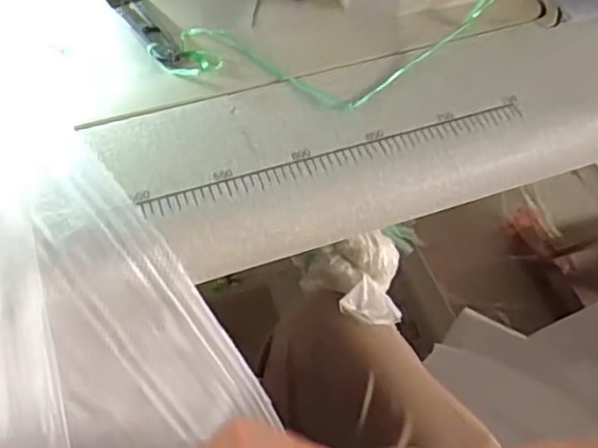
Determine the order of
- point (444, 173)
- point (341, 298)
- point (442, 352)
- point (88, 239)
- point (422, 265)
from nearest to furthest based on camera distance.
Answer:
point (88, 239)
point (444, 173)
point (341, 298)
point (442, 352)
point (422, 265)

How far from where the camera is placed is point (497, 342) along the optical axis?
33.70 inches

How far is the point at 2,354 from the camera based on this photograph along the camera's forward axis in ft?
1.004

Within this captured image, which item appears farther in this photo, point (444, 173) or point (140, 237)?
point (444, 173)

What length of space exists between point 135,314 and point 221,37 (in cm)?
19.5

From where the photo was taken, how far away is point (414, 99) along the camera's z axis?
420mm

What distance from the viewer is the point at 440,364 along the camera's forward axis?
0.795 meters

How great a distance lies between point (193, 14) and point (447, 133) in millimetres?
192

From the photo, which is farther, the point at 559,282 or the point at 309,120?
the point at 559,282

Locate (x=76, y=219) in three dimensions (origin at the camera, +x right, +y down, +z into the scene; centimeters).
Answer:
(-12.3, -0.3, 35.4)

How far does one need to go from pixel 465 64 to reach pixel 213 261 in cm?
21.6

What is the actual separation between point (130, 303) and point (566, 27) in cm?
35.2

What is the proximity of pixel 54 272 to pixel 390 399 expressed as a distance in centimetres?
26.4

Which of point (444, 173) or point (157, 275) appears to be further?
point (444, 173)

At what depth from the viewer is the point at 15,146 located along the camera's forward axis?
363mm

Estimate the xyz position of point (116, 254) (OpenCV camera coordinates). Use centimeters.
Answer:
(-9.9, 1.6, 34.9)

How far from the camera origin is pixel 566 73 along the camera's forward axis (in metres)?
0.444

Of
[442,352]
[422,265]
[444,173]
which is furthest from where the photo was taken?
[422,265]

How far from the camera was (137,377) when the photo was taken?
1.222ft

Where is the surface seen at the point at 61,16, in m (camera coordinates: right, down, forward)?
(-0.166, -0.145, 0.440)

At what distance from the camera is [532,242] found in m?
1.036

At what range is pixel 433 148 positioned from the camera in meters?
0.402

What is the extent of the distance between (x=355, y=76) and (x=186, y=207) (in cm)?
14.7
